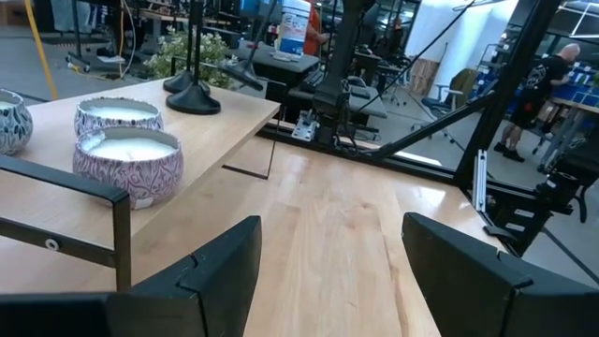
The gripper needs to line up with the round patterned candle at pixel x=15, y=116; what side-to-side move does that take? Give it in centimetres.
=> Left: 20.2 centimetres.
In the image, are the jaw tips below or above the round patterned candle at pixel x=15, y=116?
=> Below.
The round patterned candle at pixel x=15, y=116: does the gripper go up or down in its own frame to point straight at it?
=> Up.
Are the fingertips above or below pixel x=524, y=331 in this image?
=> Above.
